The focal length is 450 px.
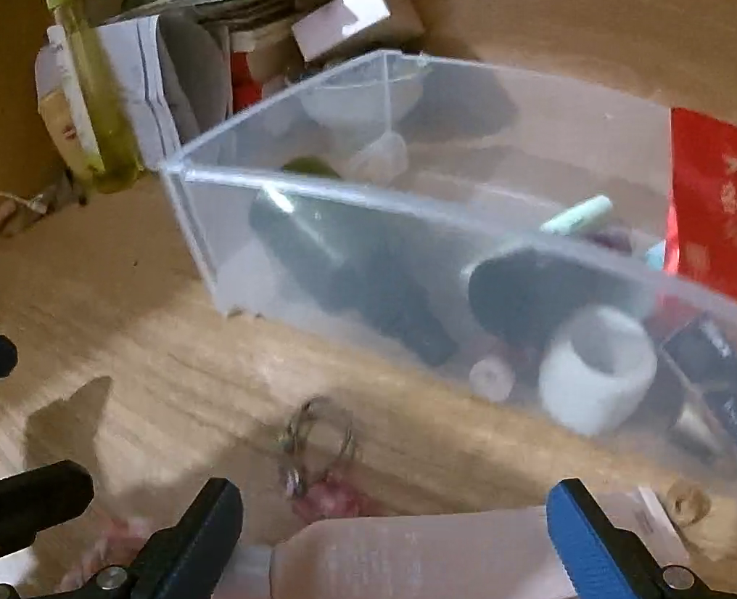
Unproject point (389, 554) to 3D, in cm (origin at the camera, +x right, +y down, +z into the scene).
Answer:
(0.5, 6.5, 10.2)

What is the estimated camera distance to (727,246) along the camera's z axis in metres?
0.14

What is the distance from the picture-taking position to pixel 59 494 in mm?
93

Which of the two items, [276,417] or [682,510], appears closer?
[682,510]

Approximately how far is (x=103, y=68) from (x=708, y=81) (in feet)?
1.47

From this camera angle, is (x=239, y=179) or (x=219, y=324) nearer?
(x=239, y=179)

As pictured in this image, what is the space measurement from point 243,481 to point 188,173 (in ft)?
0.34

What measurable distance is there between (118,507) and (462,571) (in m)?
0.12

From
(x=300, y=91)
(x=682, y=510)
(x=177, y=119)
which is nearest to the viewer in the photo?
(x=682, y=510)

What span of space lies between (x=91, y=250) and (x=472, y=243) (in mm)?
268

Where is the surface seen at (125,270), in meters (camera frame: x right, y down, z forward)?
(-0.144, -0.022, 0.239)

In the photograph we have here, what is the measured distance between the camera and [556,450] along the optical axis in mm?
133

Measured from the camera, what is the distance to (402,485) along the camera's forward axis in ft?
0.43

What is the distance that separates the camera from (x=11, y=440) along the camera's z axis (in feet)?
0.51

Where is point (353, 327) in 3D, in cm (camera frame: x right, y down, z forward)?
(-0.5, 1.0, 16.2)

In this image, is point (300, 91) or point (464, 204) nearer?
point (300, 91)

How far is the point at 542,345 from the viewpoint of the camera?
117mm

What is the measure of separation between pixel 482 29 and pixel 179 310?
0.29m

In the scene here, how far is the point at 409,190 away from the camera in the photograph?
0.26 m

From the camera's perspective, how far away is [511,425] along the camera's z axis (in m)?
0.14

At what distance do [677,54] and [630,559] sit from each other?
0.33m

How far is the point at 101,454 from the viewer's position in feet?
0.49

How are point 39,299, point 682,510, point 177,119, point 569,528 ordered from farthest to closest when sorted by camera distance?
point 177,119 → point 39,299 → point 682,510 → point 569,528
